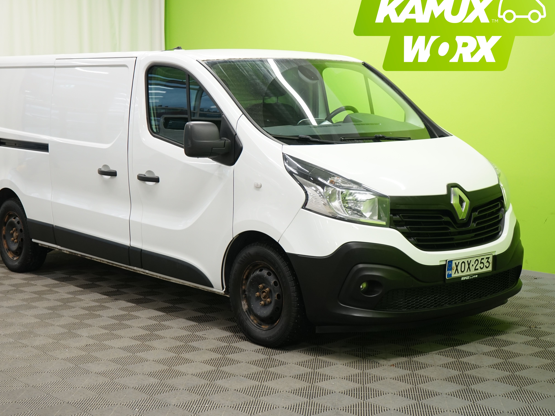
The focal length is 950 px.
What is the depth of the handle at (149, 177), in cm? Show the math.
Edges: (136, 177), (159, 179)
Physical size ≈ 16.1 cm
Apparent size = √((159 − 136)² + (179 − 177)²) = 23 px
Depth = focal length × physical size / apparent size = 950 × 16.1 / 23 = 665.0 cm
